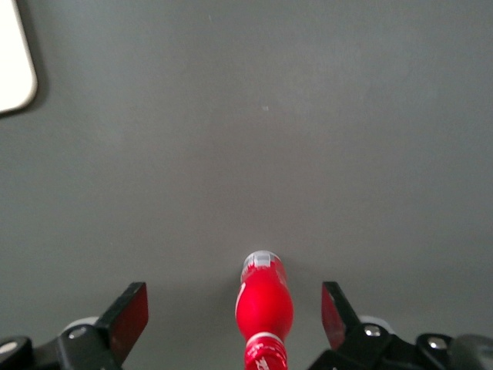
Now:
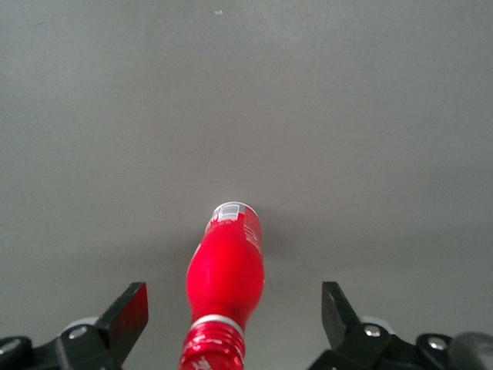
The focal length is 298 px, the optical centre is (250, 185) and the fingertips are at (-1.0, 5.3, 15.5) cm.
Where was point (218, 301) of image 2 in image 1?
[264, 323]
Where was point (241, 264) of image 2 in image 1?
[278, 299]
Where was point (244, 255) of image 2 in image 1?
[280, 293]
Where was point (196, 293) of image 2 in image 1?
[246, 320]
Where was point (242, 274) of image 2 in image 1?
[278, 307]
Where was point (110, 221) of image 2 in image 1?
[162, 259]
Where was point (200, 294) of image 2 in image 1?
[250, 320]
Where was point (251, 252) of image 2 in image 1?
[283, 289]
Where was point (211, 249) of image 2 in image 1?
[253, 287]
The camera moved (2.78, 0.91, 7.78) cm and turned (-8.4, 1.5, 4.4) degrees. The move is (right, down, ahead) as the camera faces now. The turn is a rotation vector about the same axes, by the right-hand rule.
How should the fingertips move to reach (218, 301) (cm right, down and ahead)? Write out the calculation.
In image 1: (264, 323)
Lens distortion: small
With the camera's turn undone = (264, 323) rotated by (8.4, -1.5, -4.4) degrees = (264, 272)
Disparity in x = 264 − 218 = 46 px
Pixels from centre = 264 − 250 = 14 px
Depth = (focal length × move right − pixels from centre × move ahead) ÷ disparity = (298 × 2.78 − 14 × 7.78) ÷ 46 = (828.44 − 108.92) ÷ 46 = 719.52 ÷ 46 = 15.6 cm
Right of the camera = (x − centre x) × depth ÷ focal length = (218 − 250) × 15.6 ÷ 298 = -1.7 cm
Down from the camera = (y − centre y) × depth ÷ focal length = (301 − 185) × 15.6 ÷ 298 = 6.1 cm
From the fingertips = (right, down, depth) − fingertips = (-1.7, 6.1, 15.6) − (-1.0, 5.3, 15.5) = (-0.7, 0.8, 0.1) cm
Between the fingers? yes
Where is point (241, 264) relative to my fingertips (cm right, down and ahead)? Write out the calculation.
In image 1: (278, 299)
Lens distortion: small
With the camera's turn undone = (278, 299) rotated by (8.4, -1.5, -4.4) degrees = (276, 249)
Disparity in x = 276 − 241 = 35 px
Pixels from centre = 276 − 250 = 26 px
Depth = (focal length × move right − pixels from centre × move ahead) ÷ disparity = (298 × 2.78 − 26 × 7.78) ÷ 35 = (828.44 − 202.28) ÷ 35 = 626.16 ÷ 35 = 17.9 cm
Right of the camera = (x − centre x) × depth ÷ focal length = (241 − 250) × 17.9 ÷ 298 = -0.5 cm
Down from the camera = (y − centre y) × depth ÷ focal length = (264 − 185) × 17.9 ÷ 298 = 4.7 cm
From the fingertips = (right, down, depth) − fingertips = (-0.5, 4.7, 17.9) − (-1.0, 5.3, 15.5) = (0.5, -0.6, 2.4) cm
Between the fingers? no
